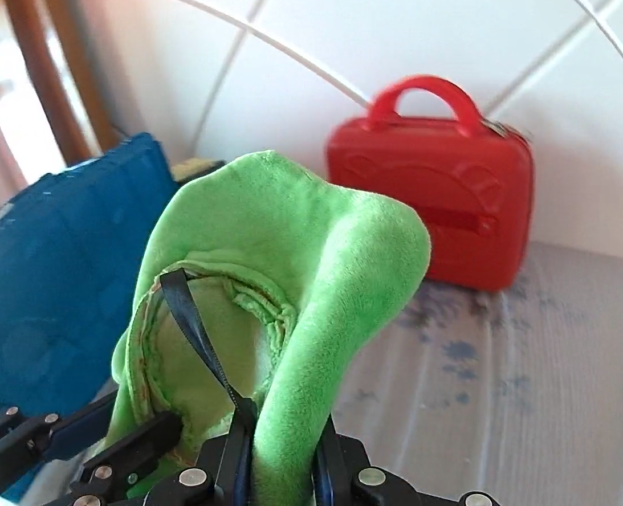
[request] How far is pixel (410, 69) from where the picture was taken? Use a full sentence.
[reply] Along the camera's viewing axis, pixel (410, 69) is 48.3 cm out.
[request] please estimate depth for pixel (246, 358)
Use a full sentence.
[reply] The picture puts pixel (246, 358) at a depth of 13.0 cm.
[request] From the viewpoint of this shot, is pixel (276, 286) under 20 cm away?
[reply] yes
